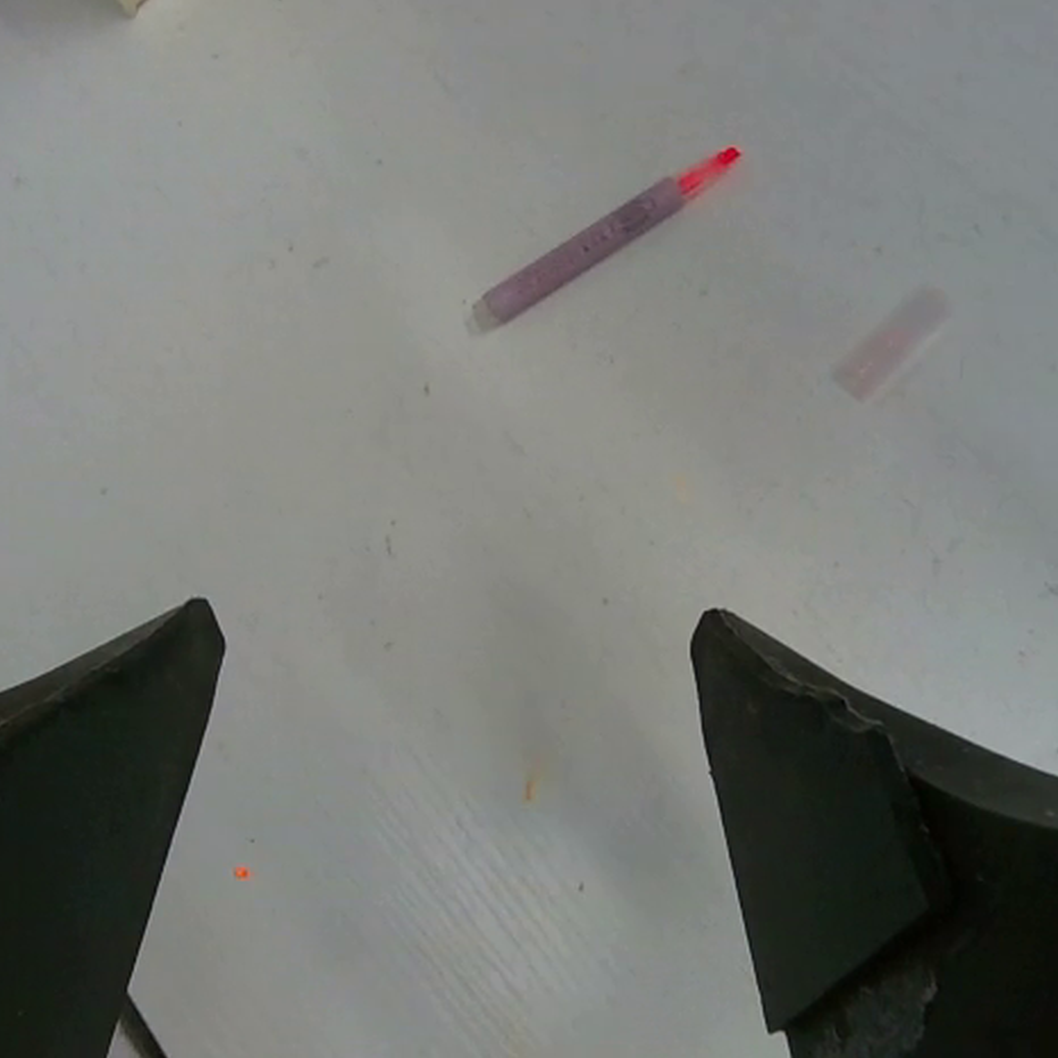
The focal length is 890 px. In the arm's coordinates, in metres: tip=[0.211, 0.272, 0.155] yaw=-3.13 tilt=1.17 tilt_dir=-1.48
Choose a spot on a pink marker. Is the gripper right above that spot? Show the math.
Pink marker: pixel (543, 278)
Spot straight below the gripper: (548, 702)
Offset right in the image ≈ 0.001 m
Offset up in the image ≈ 0.142 m
Image right, in the arm's axes = (cos(yaw), sin(yaw)) = (cos(-3.13), sin(-3.13)) = (-1.000, -0.012)
Image up, in the arm's axes = (-sin(yaw), cos(yaw)) = (0.012, -1.000)
Move = offset right × image right + offset up × image up = 0.001 × (-1.000, -0.012) + 0.142 × (0.012, -1.000) = (0.001, -0.142) m
New position = tip + move = (0.211, 0.272) + (0.001, -0.142) = (0.212, 0.130) m
Length of the move = √(0.001² + (-0.142)²) = 0.142 m
Lined up (within 0.02 m)? 0.142 ≥ 0.02, so no
